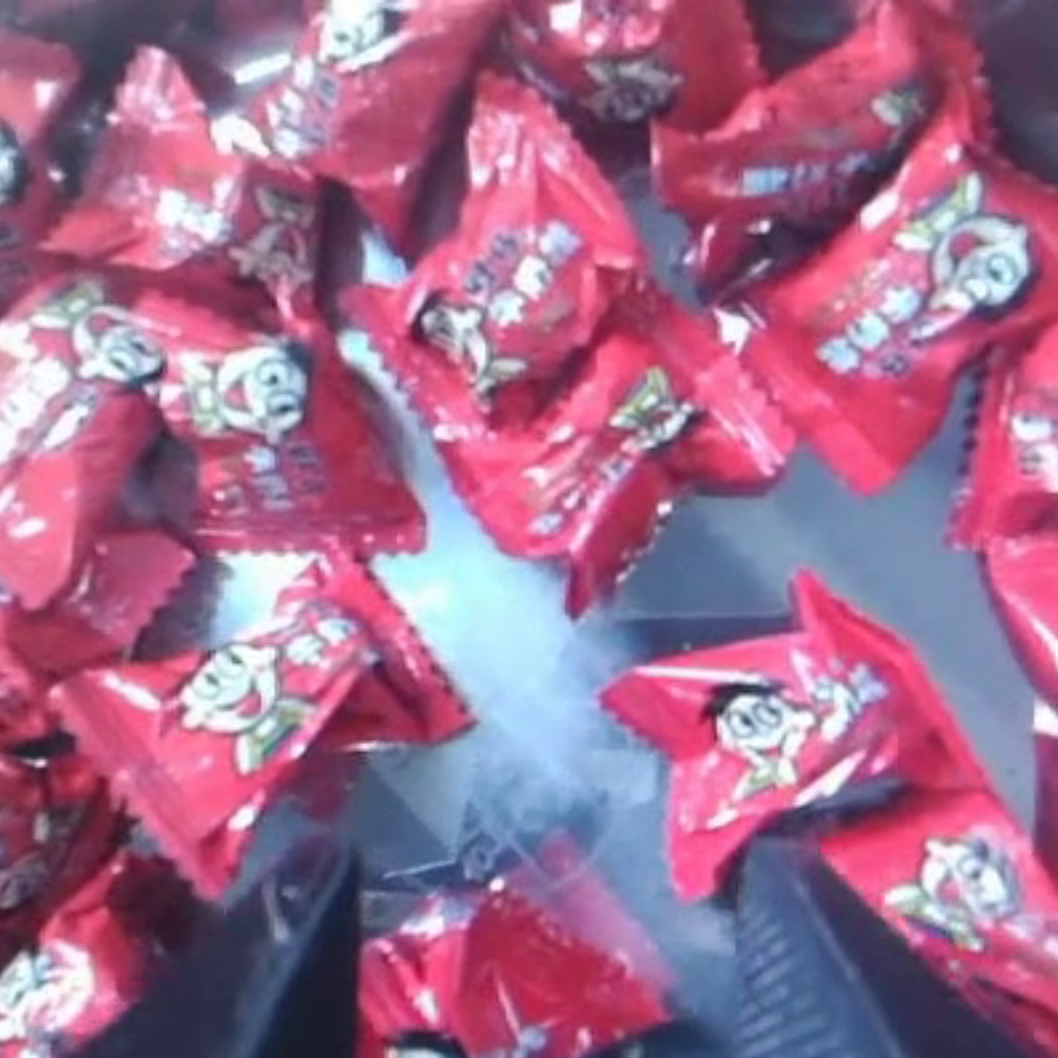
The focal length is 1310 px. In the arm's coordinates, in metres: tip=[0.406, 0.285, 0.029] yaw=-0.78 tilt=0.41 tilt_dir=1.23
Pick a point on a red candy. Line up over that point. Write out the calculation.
Red candy: at (768, 726)
Spot straight below the gripper: (610, 851)
Error right in the picture ~ 0.020 m
Error up in the picture ~ 0.017 m
Picture right, in the arm's axes = (cos(yaw), sin(yaw)) = (cos(-0.78), sin(-0.78)) = (0.711, -0.703)
Picture up, in the arm's axes = (-sin(yaw), cos(yaw)) = (0.703, 0.711)
Move = error right * picture right + error up * picture up = 0.020 * (0.711, -0.703) + 0.017 * (0.703, 0.711) = (0.026, -0.002) m
Goal = tip + move = (0.406, 0.285) + (0.026, -0.002) = (0.432, 0.283) m
Length of the move = sqrt(0.026**2 + (-0.002)**2) = 0.026 m
Lined up already (within 0.02 m)? 0.026 >= 0.02, so no
